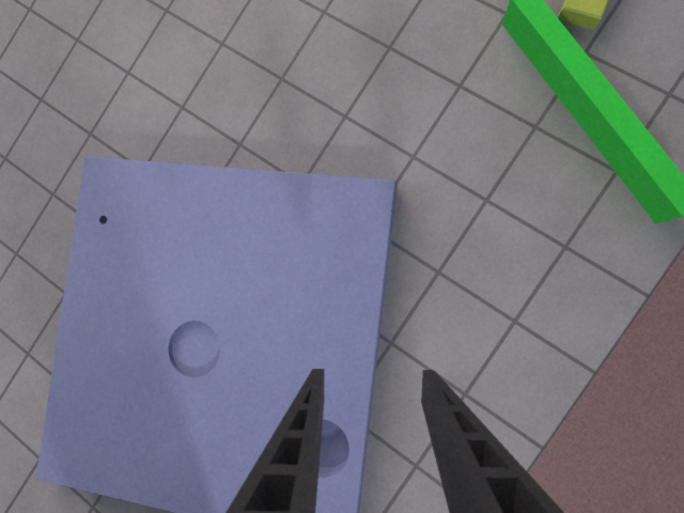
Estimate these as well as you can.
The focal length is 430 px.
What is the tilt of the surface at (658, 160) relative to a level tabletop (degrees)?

0

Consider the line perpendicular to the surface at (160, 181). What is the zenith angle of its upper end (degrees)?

0

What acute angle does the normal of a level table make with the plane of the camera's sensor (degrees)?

79

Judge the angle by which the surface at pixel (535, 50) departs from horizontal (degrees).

90

